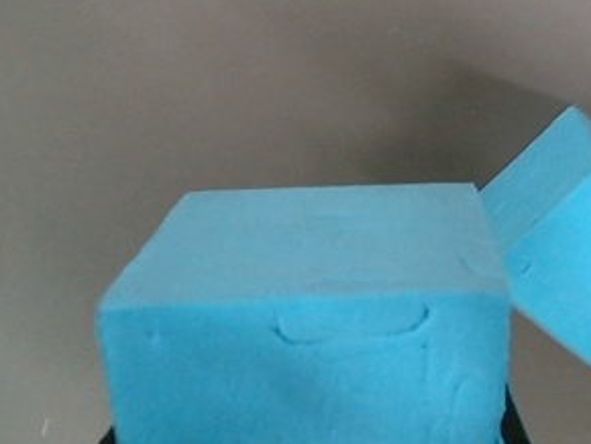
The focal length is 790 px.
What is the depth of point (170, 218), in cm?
14.9
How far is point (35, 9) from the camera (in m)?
0.317
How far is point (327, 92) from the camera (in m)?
0.321
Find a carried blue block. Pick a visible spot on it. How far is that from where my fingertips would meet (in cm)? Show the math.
Where the fingertips would meet: pixel (328, 411), depth ≈ 16.4 cm
Carried blue block: pixel (306, 402), depth ≈ 11.7 cm
Forward = object depth - fingertip depth = 11.7 - 16.4 = -4.7 cm
Right of the fingertips ≈ 0.0 cm
Down from the fingertips ≈ -1.9 cm
Total distance = √(forward² + right² + down²) = √((-4.7)² + 0.0² + (-1.9)²) = 5.1 cm
